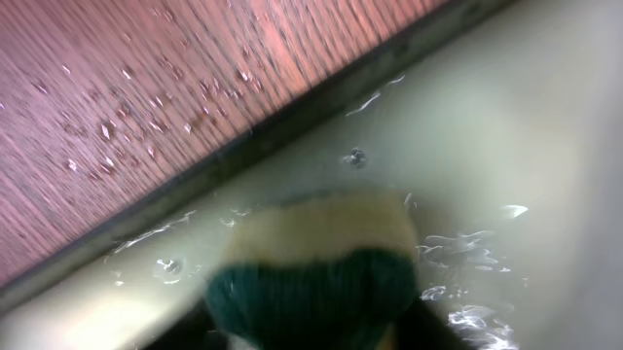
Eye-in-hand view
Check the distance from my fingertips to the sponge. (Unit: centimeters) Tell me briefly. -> Close to 1.9 cm.
